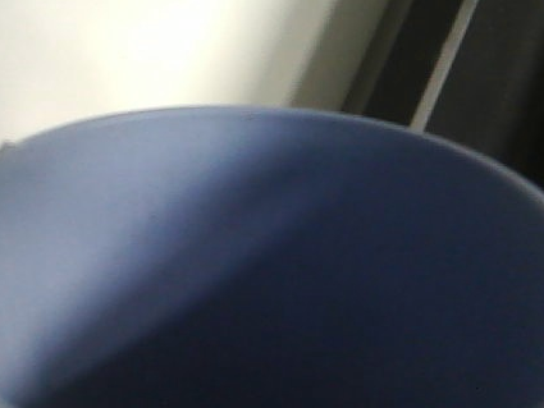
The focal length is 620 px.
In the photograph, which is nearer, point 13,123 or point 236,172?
point 236,172

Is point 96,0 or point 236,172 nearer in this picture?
point 236,172

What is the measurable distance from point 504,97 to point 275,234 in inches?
9.42

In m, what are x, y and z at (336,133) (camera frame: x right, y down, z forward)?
(0.012, -0.013, 0.120)

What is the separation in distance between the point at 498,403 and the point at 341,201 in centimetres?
4.6

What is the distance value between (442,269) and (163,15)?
0.880ft

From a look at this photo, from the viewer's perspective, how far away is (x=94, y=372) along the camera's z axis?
0.399 feet

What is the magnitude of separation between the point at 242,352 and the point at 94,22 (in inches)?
9.84

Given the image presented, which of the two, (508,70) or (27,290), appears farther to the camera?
(508,70)

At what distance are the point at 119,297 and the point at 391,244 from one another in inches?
2.11

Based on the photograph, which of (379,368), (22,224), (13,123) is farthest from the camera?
(13,123)

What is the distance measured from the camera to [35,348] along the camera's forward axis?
0.106 metres

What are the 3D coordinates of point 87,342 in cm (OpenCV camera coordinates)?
(-3.5, 2.6, 11.9)

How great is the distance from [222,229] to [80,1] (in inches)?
9.81

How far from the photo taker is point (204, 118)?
0.119 meters

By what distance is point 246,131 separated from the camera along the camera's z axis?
0.121m

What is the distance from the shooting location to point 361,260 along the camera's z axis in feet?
0.408

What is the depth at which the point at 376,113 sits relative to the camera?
287mm

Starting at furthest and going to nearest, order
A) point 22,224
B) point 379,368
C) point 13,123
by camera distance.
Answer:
point 13,123 → point 379,368 → point 22,224

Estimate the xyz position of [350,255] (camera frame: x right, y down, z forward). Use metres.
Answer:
(0.015, 0.010, 0.125)

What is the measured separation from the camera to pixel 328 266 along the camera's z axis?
12.8 cm

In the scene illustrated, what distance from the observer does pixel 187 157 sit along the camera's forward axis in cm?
12.1

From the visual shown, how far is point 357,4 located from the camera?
35.7cm
